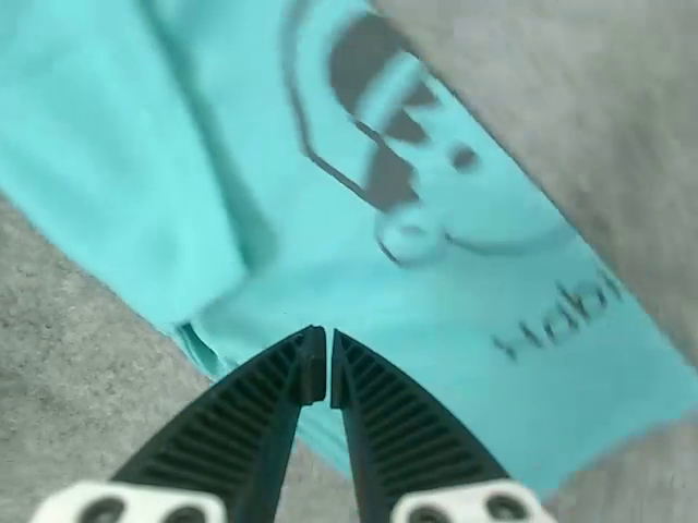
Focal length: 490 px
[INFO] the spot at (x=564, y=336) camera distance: 213 mm
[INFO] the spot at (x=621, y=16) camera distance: 177 mm
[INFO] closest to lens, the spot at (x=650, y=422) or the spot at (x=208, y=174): the spot at (x=208, y=174)
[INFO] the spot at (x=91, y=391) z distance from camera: 207 mm
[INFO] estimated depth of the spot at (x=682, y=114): 189 mm
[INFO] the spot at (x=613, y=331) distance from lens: 214 mm
